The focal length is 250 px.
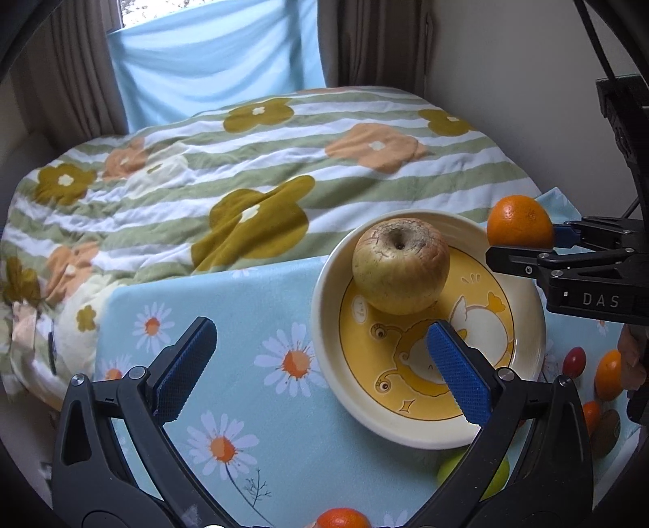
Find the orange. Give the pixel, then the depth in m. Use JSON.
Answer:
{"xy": [518, 221], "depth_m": 0.130}

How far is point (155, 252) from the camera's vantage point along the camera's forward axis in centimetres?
48.4

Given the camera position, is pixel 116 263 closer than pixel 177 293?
No

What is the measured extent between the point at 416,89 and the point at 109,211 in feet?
4.94

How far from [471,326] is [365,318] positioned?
0.09 m

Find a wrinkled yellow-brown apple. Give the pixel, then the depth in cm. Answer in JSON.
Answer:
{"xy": [401, 266], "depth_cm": 14.8}

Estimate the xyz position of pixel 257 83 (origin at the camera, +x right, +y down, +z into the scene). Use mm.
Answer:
(-350, -875, 1090)

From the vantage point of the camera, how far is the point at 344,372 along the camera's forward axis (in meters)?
0.16

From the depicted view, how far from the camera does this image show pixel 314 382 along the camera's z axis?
0.17m

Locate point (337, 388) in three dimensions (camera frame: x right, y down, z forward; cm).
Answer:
(0.9, 8.5, 13.4)

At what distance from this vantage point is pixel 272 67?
1052 millimetres

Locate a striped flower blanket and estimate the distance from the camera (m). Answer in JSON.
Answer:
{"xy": [243, 182], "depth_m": 0.596}

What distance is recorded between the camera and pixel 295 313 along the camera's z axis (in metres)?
0.20

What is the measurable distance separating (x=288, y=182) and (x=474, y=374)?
0.55 meters

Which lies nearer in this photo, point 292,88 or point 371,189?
point 371,189

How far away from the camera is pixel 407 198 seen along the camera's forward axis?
0.55 m

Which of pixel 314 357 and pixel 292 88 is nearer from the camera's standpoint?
pixel 314 357

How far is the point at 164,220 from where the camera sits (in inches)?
21.10

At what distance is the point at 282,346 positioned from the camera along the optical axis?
7.31 inches

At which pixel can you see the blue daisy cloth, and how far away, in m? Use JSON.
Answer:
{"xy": [252, 406], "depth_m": 0.156}

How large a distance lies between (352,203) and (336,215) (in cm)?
5.2
